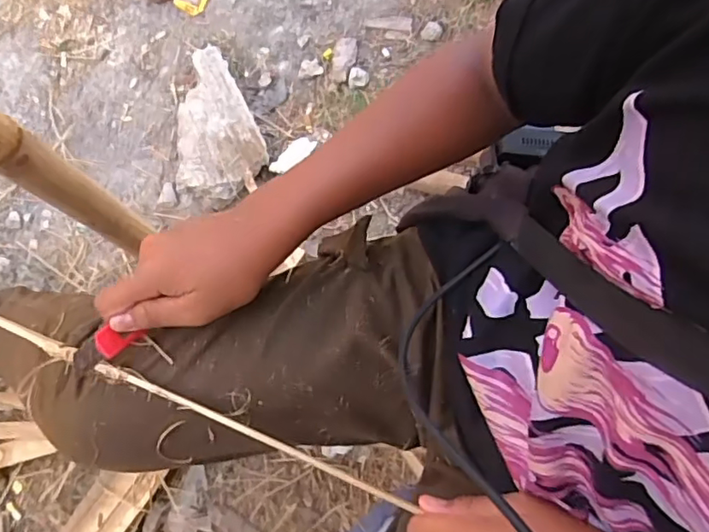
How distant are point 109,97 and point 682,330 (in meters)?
0.962

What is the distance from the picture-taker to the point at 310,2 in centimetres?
95.5

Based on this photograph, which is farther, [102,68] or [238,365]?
[102,68]

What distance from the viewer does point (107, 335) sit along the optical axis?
1.363 ft

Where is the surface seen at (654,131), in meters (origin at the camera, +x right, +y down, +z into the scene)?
(0.121, -0.056, 0.241)

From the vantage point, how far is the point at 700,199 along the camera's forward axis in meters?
0.226

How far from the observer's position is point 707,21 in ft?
0.714

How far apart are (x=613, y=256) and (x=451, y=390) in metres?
0.209

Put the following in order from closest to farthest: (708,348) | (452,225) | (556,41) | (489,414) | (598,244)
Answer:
(708,348) → (598,244) → (556,41) → (489,414) → (452,225)

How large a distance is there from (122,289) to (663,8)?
1.193 ft

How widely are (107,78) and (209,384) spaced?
0.755 metres

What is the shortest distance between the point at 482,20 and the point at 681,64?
2.514ft

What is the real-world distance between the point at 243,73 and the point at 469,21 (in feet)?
1.258

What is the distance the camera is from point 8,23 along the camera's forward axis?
0.977m

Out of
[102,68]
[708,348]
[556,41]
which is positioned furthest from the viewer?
[102,68]

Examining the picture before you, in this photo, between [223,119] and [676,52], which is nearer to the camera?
[676,52]

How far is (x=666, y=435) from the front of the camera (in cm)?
26.2

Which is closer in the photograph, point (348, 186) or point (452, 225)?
point (348, 186)

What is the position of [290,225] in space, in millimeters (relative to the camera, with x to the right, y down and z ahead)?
(-49, -31, 423)

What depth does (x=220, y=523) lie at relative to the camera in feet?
2.573

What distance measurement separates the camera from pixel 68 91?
37.61 inches

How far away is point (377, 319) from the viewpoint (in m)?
0.443

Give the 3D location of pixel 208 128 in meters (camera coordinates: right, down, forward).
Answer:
(-0.228, -0.214, 0.855)
